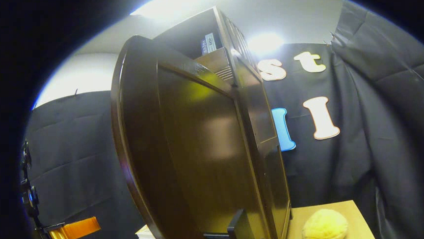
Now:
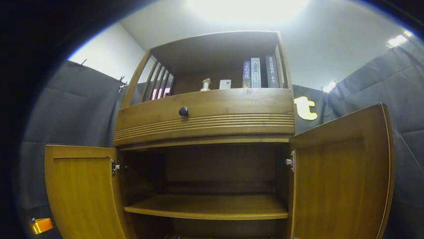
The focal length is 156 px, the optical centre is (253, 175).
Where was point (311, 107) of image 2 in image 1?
[316, 60]
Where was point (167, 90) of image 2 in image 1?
hidden
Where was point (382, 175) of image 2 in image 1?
moved
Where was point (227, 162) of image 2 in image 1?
hidden
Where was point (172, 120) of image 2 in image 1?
hidden
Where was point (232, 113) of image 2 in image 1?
hidden
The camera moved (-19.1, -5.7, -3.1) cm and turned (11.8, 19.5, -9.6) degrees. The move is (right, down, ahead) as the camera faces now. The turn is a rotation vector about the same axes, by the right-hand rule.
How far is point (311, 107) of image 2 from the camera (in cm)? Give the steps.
In image 1: (316, 60)
Lens distortion: too large to triangulate
Depth: about 112.6 cm
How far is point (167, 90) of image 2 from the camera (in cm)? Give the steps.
In image 1: hidden, so can't triangulate
Depth: about 69.5 cm
